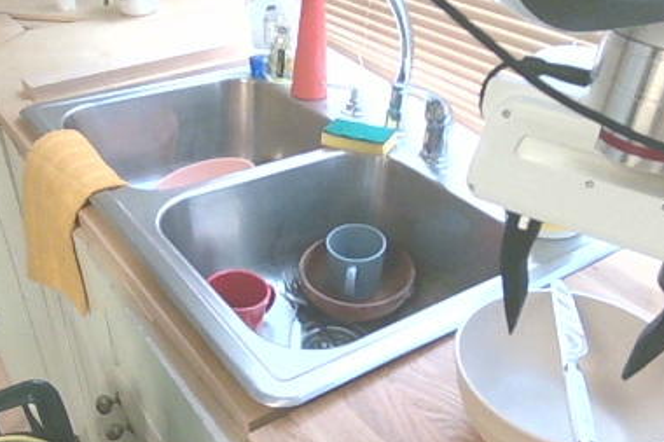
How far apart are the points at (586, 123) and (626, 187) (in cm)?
4.6
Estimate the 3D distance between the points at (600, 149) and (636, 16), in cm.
11.3
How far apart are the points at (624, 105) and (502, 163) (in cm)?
8.9
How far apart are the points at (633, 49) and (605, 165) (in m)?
0.076
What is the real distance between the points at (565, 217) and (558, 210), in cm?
0.6
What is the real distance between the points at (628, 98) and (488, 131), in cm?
9.2
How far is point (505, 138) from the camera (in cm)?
43.3
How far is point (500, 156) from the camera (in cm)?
44.0
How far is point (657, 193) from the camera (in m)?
0.398
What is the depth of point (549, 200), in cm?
43.5
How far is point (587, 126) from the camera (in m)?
0.402
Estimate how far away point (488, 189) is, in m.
0.455
